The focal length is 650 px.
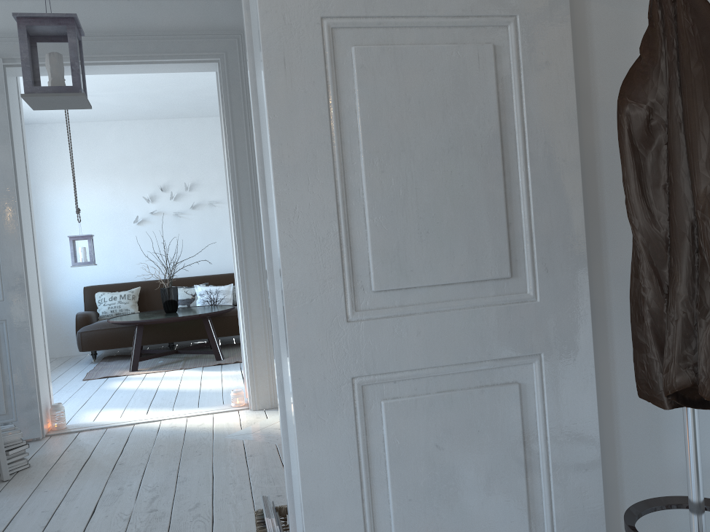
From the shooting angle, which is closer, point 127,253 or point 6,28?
point 6,28

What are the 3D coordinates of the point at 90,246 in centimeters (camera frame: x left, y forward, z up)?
(269, 658, 20)

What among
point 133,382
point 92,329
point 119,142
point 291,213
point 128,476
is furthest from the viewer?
point 119,142

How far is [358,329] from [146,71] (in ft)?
11.9

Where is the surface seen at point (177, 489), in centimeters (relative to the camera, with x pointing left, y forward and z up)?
(81, 293, -102)

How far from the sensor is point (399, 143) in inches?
51.8

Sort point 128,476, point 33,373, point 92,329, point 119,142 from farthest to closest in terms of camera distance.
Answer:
point 119,142 → point 92,329 → point 33,373 → point 128,476

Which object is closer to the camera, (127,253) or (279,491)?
(279,491)

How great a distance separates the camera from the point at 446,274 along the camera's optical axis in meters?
1.34

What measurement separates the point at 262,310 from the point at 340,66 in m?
3.14

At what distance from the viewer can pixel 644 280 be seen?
1.11 metres

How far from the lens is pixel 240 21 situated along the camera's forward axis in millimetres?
4306

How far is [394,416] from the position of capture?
1318 mm

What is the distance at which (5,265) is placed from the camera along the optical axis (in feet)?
12.9

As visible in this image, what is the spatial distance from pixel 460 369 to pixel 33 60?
211 cm

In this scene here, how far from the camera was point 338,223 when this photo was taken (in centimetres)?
129

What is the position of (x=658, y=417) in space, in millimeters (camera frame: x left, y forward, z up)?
(-728, 1547, -363)

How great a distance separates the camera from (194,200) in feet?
26.6

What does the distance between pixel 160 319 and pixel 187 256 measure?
2.04 metres

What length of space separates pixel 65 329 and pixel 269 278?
23.1 ft

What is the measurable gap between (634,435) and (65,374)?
20.0ft

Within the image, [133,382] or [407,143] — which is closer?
[407,143]

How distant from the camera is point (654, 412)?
60.8 inches
